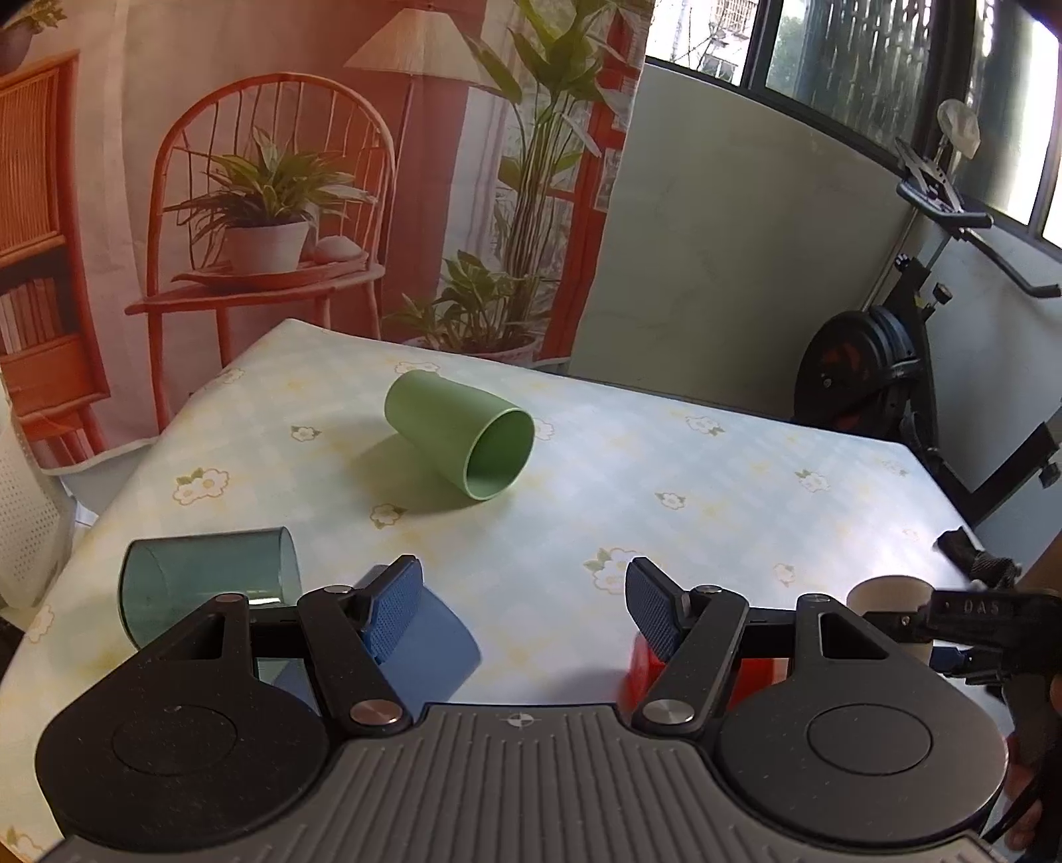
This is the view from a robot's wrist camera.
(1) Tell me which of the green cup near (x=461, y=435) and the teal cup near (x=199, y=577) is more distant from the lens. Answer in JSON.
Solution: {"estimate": "green cup"}
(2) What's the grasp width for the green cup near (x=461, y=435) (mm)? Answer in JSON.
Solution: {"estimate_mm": 61}
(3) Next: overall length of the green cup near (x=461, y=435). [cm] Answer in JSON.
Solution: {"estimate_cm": 11.4}
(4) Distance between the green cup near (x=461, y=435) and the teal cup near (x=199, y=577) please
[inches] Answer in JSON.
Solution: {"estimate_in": 7.1}
